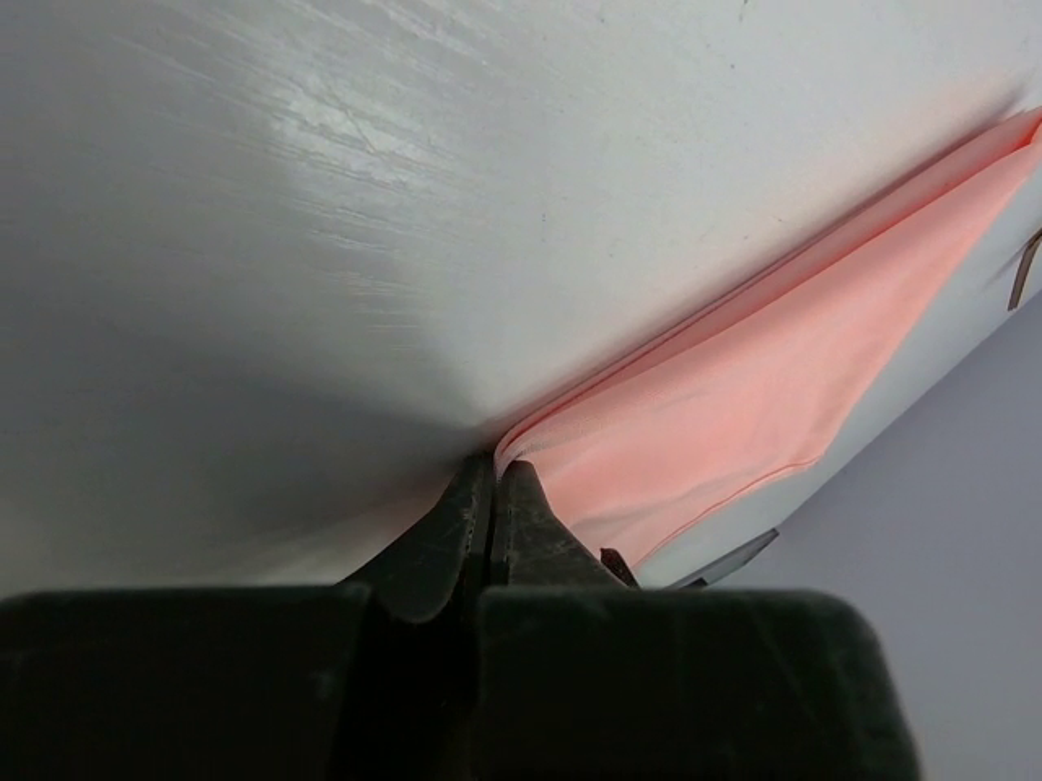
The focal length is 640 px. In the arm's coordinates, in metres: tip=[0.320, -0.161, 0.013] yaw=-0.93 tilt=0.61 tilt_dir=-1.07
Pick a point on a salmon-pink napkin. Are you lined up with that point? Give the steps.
Salmon-pink napkin: at (736, 399)
Going straight down, the gripper lands at: (492, 457)
Gap right in the picture ~ 0.095 m
Gap up in the picture ~ -0.050 m, ignoring height (the point only appears above the landing spot because of the viewpoint)
Picture right, in the arm's axes = (cos(yaw), sin(yaw)) = (cos(-0.93), sin(-0.93)) = (0.598, -0.802)
Picture up, in the arm's axes = (-sin(yaw), cos(yaw)) = (0.802, 0.598)
Move = gap right * picture right + gap up * picture up = 0.095 * (0.598, -0.802) + (-0.050) * (0.802, 0.598) = (0.017, -0.106) m
Target = tip + move = (0.320, -0.161) + (0.017, -0.106) = (0.337, -0.267) m
Distance to move = sqrt(0.017**2 + (-0.106)**2) = 0.107 m
Lined up (within 0.02 m)? 0.107 >= 0.02, so no
